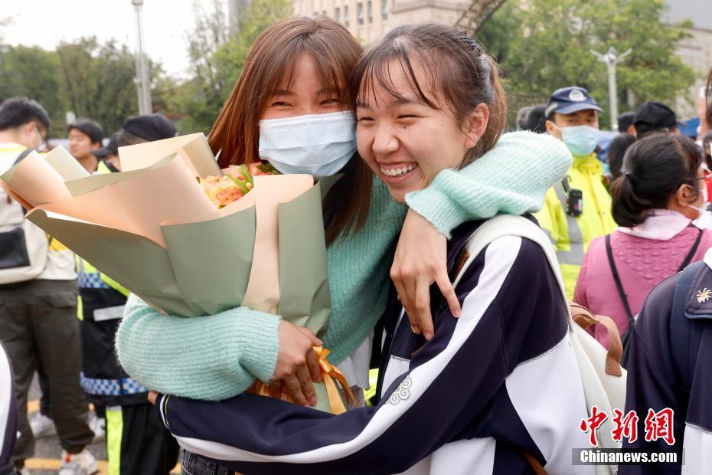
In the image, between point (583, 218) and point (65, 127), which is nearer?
point (583, 218)

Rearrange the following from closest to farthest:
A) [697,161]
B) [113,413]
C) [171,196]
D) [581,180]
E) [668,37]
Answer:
[171,196] → [697,161] → [113,413] → [581,180] → [668,37]

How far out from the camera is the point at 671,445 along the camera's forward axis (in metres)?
1.49

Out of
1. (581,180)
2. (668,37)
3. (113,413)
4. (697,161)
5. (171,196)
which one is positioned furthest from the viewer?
(668,37)

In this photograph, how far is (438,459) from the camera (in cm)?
164

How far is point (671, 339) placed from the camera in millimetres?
1507

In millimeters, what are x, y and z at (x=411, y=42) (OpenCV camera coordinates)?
(139, -489, 1783)

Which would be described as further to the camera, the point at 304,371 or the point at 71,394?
the point at 71,394

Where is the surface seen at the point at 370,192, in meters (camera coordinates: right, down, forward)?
(0.04, -0.13, 2.09)

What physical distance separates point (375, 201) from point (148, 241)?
2.33 feet

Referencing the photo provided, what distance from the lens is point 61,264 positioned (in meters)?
4.89

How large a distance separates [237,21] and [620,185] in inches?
1491

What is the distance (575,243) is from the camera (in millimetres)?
4566

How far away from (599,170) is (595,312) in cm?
186

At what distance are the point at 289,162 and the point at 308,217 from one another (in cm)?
27

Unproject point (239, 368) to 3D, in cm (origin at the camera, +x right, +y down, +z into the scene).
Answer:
(-28, 31, 168)

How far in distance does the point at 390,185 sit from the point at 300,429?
66 cm

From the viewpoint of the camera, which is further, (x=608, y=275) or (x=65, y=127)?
(x=65, y=127)

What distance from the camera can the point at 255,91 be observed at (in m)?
1.99

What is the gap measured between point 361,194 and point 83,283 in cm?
270

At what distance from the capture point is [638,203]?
333 cm

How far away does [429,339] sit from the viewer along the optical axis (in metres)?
1.64

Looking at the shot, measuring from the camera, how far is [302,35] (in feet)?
6.46
